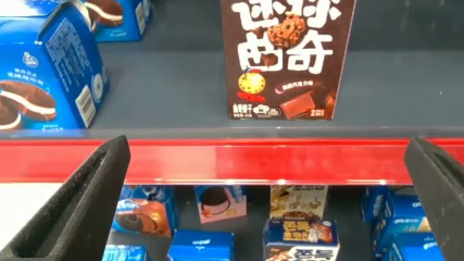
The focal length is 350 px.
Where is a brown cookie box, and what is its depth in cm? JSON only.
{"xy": [286, 17], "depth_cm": 24.3}
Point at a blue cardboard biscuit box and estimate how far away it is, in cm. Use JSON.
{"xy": [5, 64], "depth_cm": 24.8}
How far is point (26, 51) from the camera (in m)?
0.241
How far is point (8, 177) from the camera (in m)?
0.311
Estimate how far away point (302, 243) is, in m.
0.502
